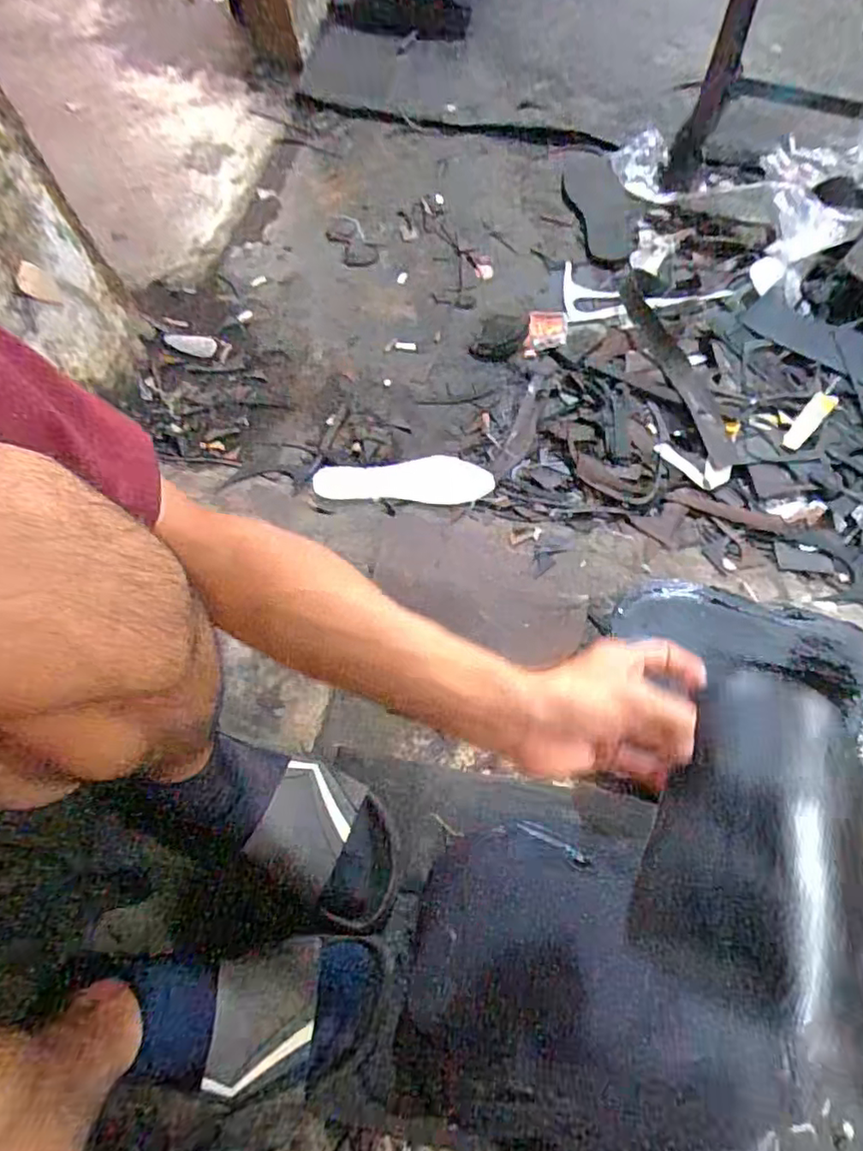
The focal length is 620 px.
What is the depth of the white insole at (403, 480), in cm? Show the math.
Edge pixels: (312, 480), (495, 480)
Physical size ≈ 24.7 cm
Apparent size = 495 - 312 = 183 px
Depth = focal length * physical size / apparent size = 620 * 24.7 / 183 = 83.7 cm
